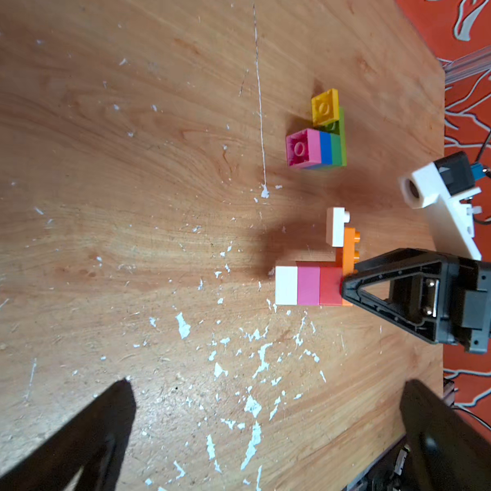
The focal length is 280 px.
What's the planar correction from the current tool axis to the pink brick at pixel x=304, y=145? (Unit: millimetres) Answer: right 40 and up 38
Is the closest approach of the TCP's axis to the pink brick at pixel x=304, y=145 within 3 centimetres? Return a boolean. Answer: False
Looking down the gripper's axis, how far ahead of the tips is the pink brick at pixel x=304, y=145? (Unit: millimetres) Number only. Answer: 234
